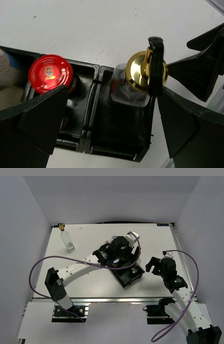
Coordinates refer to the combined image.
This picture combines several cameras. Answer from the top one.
the red-capped brown jar at [51, 73] forward offset from the fingertips along the tool axis - 75 mm.
the red-capped brown jar at [51, 73] side relative to gripper (left/right) - Left.
